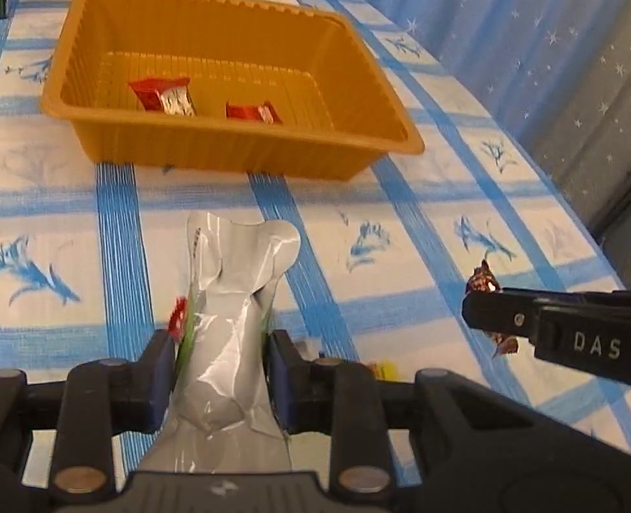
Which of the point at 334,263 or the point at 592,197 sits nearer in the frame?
the point at 334,263

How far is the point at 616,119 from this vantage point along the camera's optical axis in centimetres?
109.6

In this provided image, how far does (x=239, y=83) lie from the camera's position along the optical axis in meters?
0.444

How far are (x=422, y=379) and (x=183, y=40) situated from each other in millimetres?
432

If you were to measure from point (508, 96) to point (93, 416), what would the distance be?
1.185 meters

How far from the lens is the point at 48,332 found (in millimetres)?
236

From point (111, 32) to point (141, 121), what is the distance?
0.199 metres

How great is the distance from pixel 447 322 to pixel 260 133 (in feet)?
0.611

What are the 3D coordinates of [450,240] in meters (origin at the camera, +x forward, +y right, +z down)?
(0.402, 0.115, -0.012)

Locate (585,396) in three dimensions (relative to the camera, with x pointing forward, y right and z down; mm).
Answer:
(338, 222, 113)

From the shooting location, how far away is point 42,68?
0.372 metres

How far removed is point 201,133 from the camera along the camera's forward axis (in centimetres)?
31.0

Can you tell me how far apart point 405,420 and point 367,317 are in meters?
0.223

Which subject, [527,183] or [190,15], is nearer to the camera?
[190,15]

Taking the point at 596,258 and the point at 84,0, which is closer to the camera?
the point at 84,0

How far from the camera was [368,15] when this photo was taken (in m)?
0.699

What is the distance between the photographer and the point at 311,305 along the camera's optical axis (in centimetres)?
31.3

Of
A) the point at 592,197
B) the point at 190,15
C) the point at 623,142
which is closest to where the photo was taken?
the point at 190,15

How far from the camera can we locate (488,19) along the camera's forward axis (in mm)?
862

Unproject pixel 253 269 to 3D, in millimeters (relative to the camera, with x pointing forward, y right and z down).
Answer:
(167, -21, 4)

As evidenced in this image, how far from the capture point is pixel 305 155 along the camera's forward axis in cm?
35.5

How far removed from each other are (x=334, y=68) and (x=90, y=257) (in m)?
0.309

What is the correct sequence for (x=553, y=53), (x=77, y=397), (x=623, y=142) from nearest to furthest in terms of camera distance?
(x=77, y=397)
(x=553, y=53)
(x=623, y=142)
